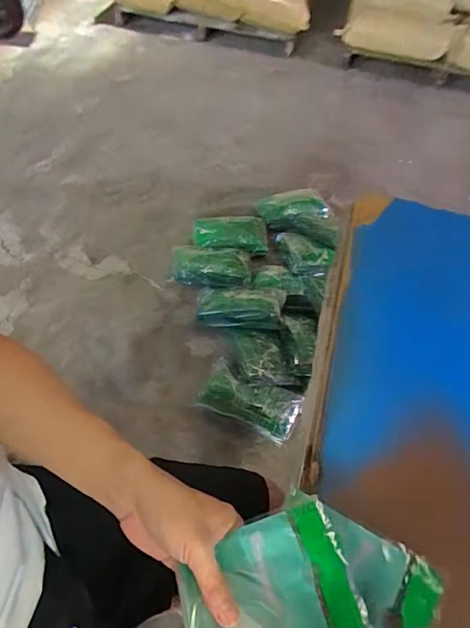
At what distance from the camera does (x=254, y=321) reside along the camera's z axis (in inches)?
50.18

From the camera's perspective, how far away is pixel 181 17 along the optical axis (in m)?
2.369

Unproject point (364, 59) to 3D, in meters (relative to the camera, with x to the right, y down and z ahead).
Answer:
(0.574, -1.139, 1.977)

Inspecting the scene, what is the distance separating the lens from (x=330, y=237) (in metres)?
1.461

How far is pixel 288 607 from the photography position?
0.338 metres

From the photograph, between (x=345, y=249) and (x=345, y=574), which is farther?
(x=345, y=249)

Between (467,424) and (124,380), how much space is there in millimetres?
928

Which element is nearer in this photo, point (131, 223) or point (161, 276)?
point (161, 276)

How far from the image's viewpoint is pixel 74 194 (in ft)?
5.543

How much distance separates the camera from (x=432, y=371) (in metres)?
0.543

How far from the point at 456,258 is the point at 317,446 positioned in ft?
0.959

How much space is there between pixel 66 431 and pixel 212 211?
130.1cm

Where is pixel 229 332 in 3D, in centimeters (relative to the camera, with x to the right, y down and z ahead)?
(-2.1, 5.6, 127.6)

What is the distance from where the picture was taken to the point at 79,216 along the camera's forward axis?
165.7 centimetres

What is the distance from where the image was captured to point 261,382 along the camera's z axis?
1.200 m

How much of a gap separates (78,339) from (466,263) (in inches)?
43.29

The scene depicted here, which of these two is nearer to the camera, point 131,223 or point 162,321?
point 162,321

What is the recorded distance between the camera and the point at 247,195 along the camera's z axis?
1699 mm

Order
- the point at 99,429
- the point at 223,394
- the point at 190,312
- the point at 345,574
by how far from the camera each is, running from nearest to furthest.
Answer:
the point at 345,574 → the point at 99,429 → the point at 223,394 → the point at 190,312

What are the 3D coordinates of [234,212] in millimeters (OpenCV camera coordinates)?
(-5, -364, 1559)

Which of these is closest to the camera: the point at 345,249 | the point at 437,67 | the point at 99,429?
the point at 99,429

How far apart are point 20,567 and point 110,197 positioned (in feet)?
4.782

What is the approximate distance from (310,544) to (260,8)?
7.938 ft
